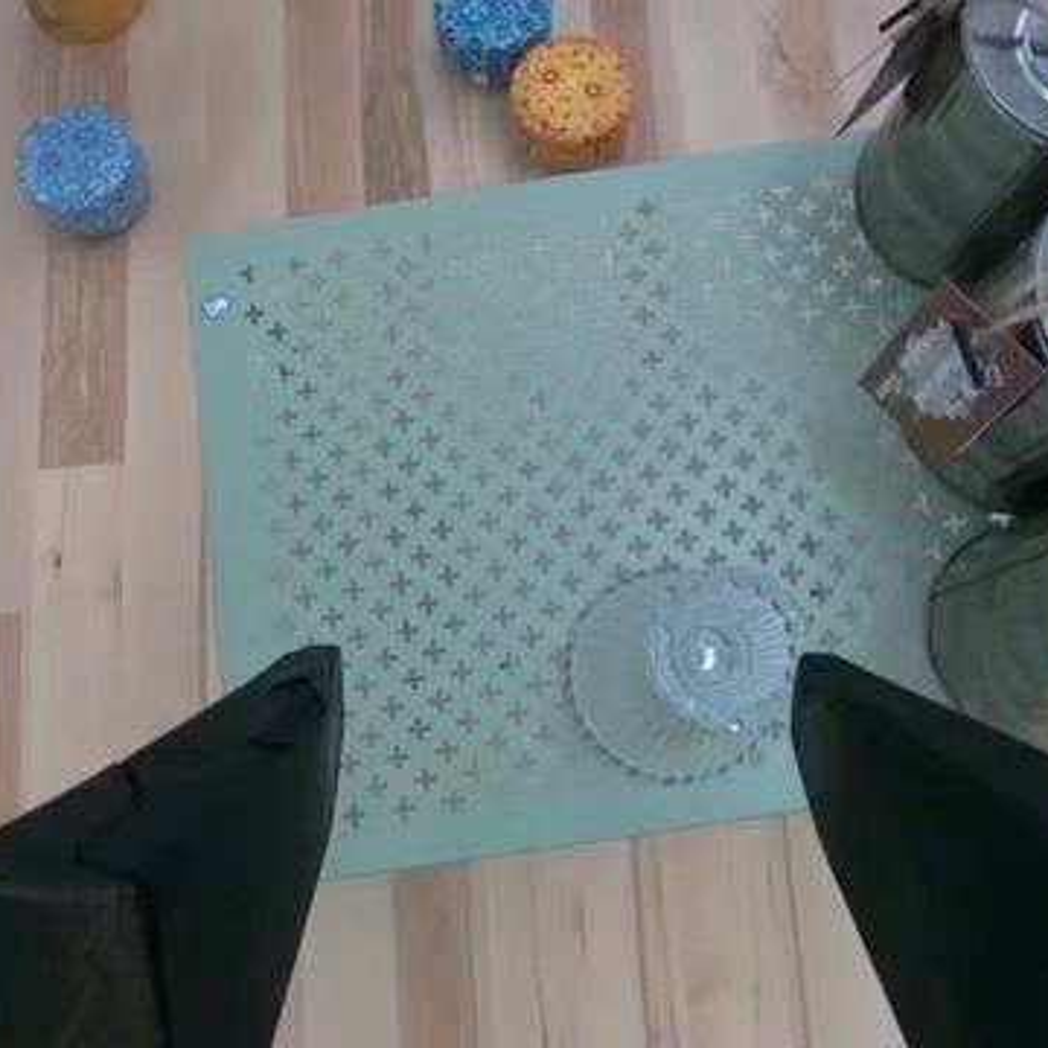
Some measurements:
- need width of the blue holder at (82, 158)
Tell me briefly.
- The blue holder at (82, 158) has a width of 6.1 centimeters.
